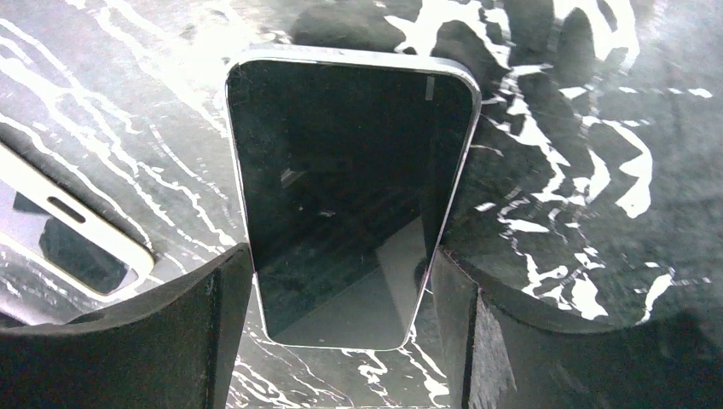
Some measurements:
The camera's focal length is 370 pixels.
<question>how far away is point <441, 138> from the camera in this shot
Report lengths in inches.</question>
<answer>about 4.2 in</answer>
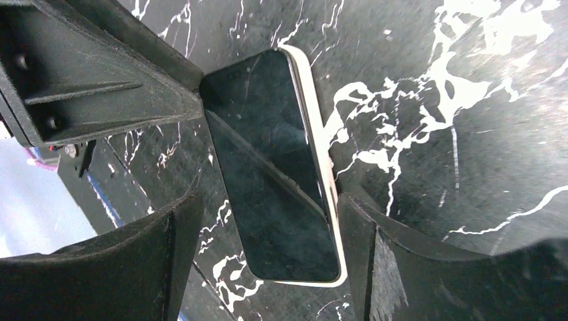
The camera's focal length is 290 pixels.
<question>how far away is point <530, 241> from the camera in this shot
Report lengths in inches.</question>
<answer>about 5.2 in</answer>
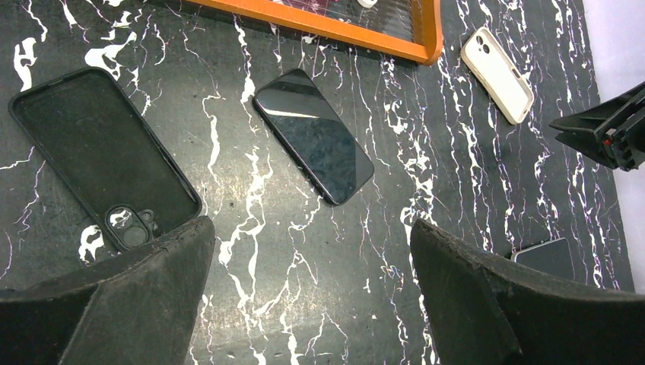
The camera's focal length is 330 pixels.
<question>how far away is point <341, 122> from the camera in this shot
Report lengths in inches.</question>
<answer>about 14.5 in</answer>
